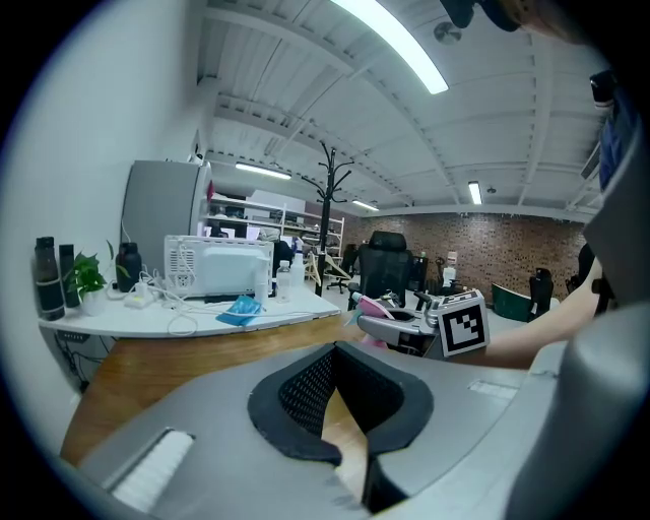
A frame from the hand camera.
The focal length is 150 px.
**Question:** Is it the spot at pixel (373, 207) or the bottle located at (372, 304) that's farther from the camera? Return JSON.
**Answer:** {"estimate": "spot at pixel (373, 207)"}

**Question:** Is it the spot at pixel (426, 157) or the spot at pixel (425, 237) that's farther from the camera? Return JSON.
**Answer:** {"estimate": "spot at pixel (425, 237)"}

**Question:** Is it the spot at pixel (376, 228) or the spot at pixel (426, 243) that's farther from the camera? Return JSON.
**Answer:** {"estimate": "spot at pixel (376, 228)"}

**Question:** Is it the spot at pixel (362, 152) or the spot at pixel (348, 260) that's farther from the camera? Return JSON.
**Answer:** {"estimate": "spot at pixel (348, 260)"}

